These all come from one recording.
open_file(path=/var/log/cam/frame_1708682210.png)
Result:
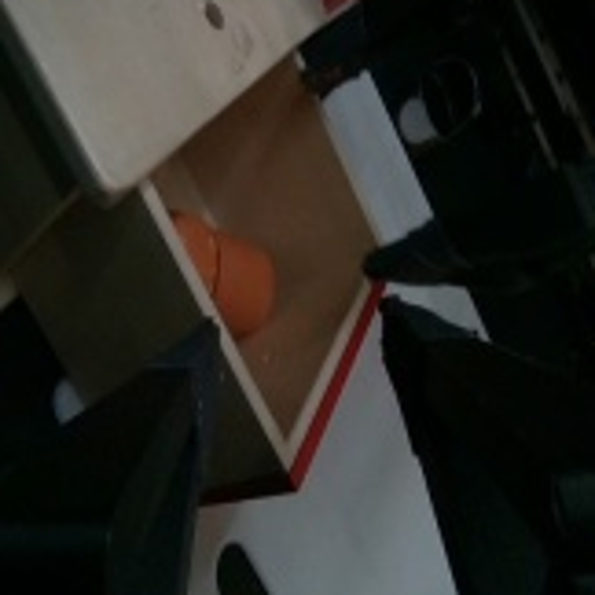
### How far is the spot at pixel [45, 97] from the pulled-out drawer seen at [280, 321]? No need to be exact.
17 centimetres.

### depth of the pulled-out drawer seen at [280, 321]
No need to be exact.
30 centimetres.

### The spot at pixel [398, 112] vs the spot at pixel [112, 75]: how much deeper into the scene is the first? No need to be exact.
33 centimetres.

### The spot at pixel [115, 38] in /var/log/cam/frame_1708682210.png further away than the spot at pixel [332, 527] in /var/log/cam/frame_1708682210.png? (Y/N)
N.

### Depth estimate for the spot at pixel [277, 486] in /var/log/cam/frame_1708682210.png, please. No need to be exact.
21 centimetres.

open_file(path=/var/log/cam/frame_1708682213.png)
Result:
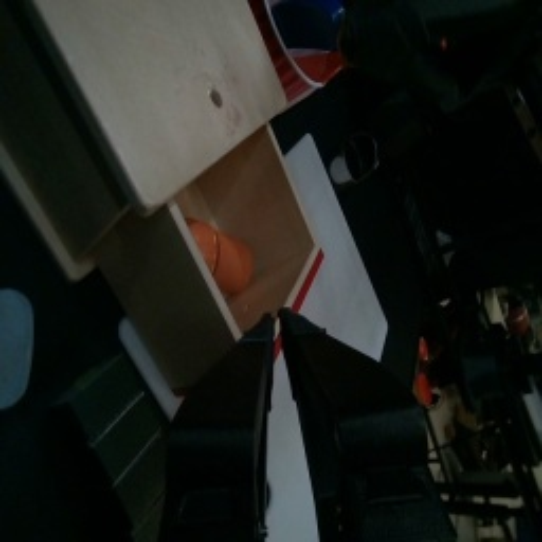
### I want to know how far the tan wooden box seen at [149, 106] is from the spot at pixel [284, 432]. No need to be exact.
26 centimetres.

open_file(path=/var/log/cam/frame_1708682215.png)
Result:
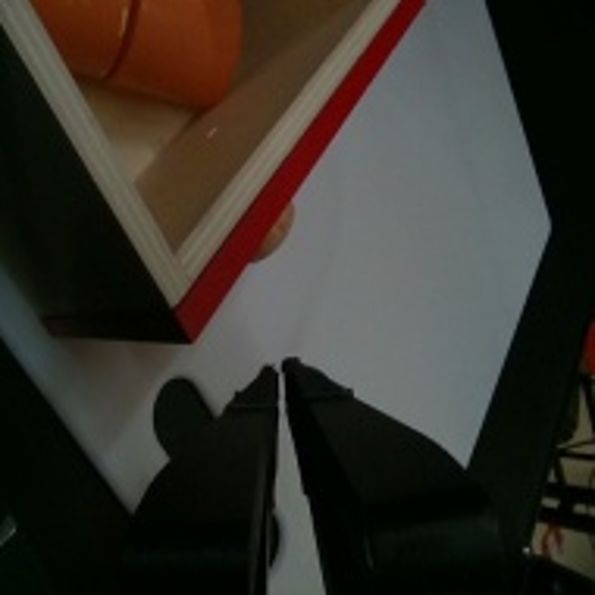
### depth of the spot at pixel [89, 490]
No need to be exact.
17 centimetres.

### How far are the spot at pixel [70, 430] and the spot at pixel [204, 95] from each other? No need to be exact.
10 centimetres.

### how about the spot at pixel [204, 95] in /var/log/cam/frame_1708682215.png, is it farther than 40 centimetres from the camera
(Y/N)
N.

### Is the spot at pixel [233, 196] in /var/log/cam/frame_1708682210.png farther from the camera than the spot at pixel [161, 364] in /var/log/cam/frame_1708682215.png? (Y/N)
Y.

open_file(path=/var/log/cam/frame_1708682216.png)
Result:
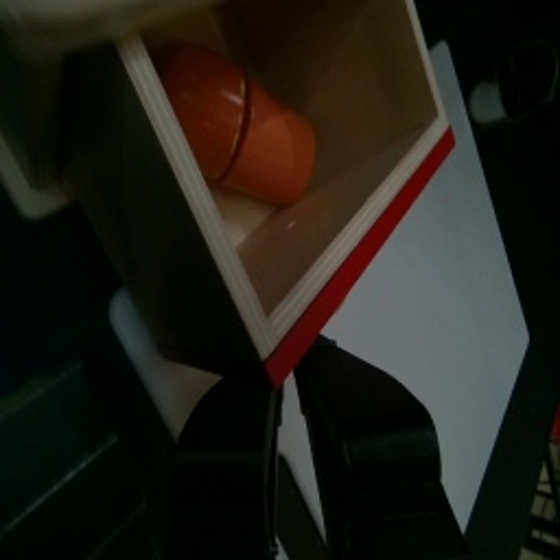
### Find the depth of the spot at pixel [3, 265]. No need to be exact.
13 centimetres.

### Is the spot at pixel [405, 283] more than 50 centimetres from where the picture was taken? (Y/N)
N.

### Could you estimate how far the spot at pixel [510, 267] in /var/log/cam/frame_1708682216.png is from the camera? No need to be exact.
37 centimetres.

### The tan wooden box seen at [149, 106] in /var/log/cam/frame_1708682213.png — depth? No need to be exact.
15 centimetres.

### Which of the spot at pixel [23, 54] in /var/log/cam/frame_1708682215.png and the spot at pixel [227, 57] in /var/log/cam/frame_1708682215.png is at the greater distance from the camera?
The spot at pixel [227, 57] in /var/log/cam/frame_1708682215.png.

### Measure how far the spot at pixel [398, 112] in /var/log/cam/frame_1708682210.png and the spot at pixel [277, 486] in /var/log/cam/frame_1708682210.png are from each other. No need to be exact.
35 centimetres.

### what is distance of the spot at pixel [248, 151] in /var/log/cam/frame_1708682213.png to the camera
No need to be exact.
27 centimetres.

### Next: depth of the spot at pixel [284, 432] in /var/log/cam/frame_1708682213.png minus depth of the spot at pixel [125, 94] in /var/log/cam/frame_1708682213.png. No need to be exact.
18 centimetres.

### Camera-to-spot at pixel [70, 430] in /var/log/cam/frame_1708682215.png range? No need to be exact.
17 centimetres.

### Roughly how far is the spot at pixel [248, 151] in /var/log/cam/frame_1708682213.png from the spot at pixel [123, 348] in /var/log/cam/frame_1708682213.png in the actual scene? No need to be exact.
15 centimetres.

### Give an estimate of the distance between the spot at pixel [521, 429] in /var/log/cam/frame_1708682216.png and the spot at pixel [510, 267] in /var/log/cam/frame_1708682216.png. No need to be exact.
13 centimetres.

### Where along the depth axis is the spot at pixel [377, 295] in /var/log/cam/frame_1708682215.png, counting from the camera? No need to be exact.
27 centimetres.

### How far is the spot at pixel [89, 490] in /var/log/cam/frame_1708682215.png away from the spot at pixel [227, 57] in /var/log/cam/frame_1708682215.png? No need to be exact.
13 centimetres.

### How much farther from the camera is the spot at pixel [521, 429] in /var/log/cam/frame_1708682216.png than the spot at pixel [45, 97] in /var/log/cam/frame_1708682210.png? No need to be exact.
21 centimetres.

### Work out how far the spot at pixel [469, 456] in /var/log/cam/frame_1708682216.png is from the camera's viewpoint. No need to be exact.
30 centimetres.

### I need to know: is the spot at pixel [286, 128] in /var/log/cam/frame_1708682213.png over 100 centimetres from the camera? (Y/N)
N.

